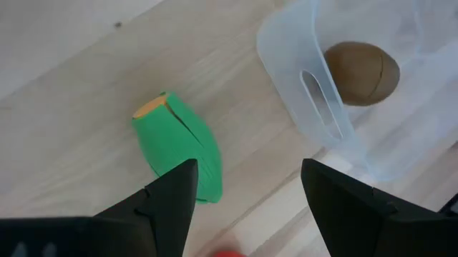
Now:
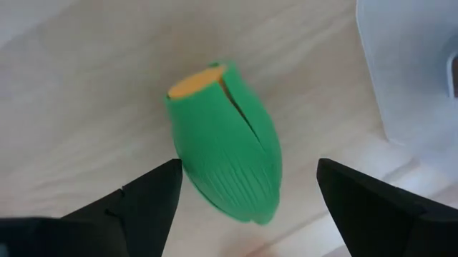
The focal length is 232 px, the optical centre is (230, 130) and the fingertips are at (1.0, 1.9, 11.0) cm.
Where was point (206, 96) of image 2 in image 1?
[157, 115]
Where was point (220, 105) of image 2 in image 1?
[168, 118]
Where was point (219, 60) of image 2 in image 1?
[167, 90]
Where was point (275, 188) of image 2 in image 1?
[218, 177]
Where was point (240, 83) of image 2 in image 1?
[182, 104]
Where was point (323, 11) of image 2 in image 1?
[235, 52]
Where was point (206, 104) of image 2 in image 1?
[158, 121]
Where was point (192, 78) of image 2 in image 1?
[149, 103]
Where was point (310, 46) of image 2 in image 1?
[230, 75]
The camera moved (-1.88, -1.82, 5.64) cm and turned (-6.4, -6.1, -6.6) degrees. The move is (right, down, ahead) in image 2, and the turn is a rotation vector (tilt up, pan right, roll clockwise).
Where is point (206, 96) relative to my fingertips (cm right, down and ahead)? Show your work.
Match in image 1: (157, 115)
Lens distortion: small
Without the rotation = (157, 115) rotated by (6.4, 6.1, 6.6) degrees = (186, 83)
Parallax in x = 186 - 206 = -20 px
Pixels from centre = 186 - 230 = -44 px
Depth = (focal length * move right - pixels from centre * move ahead) / parallax = (232 * (-1.88) - (-44) * 5.64) / (-20) = (-436.16 - (-248.16)) / (-20) = -188 / (-20) = 9.4 cm
Right of the camera = (x - centre x) * depth / focal length = (206 - 230) * 9.4 / 232 = -1.0 cm
Down from the camera = (y - centre y) * depth / focal length = (96 - 130) * 9.4 / 232 = -1.4 cm
Offset = (right, down, depth) - fingertips = (-1.0, -1.4, 9.4) - (1.0, 1.9, 11.0) = (-2.0, -3.3, -1.6) cm
If I closed now, would that point be between the fingertips? no
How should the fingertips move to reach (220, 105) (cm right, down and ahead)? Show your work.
Match in image 1: (168, 118)
Lens distortion: small
Without the rotation = (168, 118) rotated by (6.4, 6.1, 6.6) degrees = (196, 87)
Parallax in x = 196 - 220 = -24 px
Pixels from centre = 196 - 230 = -34 px
Depth = (focal length * move right - pixels from centre * move ahead) / parallax = (232 * (-1.88) - (-34) * 5.64) / (-24) = (-436.16 - (-191.76)) / (-24) = -244.4 / (-24) = 10.2 cm
Right of the camera = (x - centre x) * depth / focal length = (220 - 230) * 10.2 / 232 = -0.4 cm
Down from the camera = (y - centre y) * depth / focal length = (105 - 130) * 10.2 / 232 = -1.1 cm
Offset = (right, down, depth) - fingertips = (-0.4, -1.1, 10.2) - (1.0, 1.9, 11.0) = (-1.4, -3.0, -0.8) cm
If I closed now, would that point be between the fingertips? no
